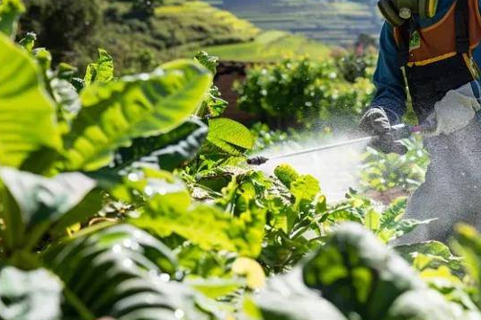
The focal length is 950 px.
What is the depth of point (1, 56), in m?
1.20
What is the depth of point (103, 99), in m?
1.28
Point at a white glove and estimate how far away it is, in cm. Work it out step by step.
Position in the image: (454, 111)
Endpoints: (425, 136), (473, 92)
Size in pixels = √((473 − 425)² + (136 − 92)²) = 65 px
Physical size ≈ 17.5 cm
Distance from the camera = focal length × physical size / size in pixels = 950 × 17.5 / 65 = 255.8 cm
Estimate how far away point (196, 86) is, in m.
1.27
